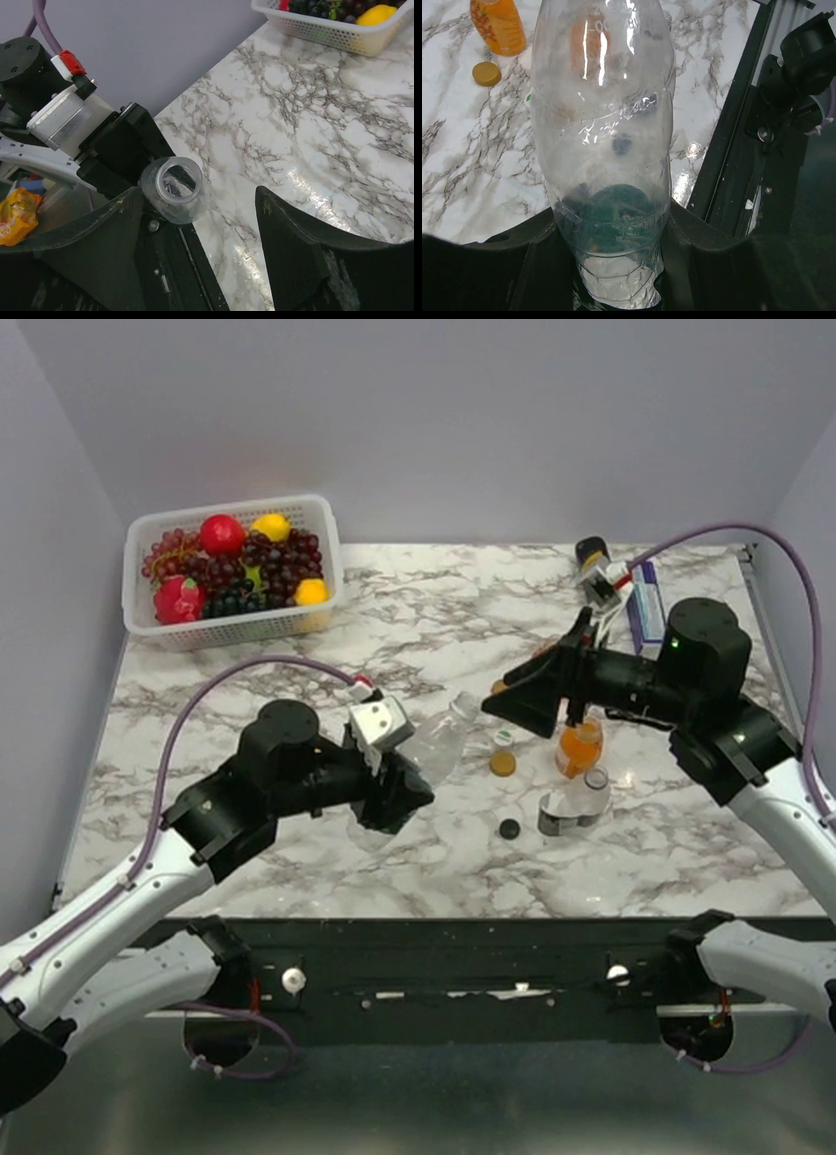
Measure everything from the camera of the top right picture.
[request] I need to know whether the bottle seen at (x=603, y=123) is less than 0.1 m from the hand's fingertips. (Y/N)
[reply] Y
